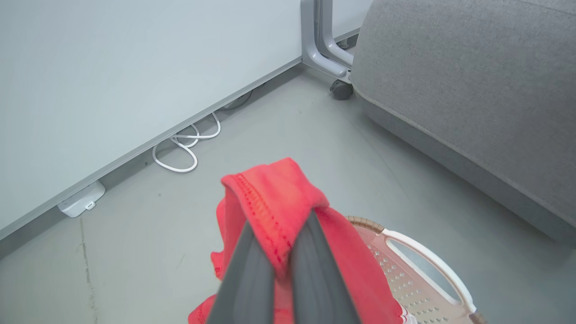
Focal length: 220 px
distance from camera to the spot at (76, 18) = 32.1 cm.
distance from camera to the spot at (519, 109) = 27.5 cm.
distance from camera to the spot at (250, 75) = 60.7 cm.
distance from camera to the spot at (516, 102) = 27.5 cm.
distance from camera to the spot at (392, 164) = 51.9 cm.
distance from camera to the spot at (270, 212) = 7.2 cm.
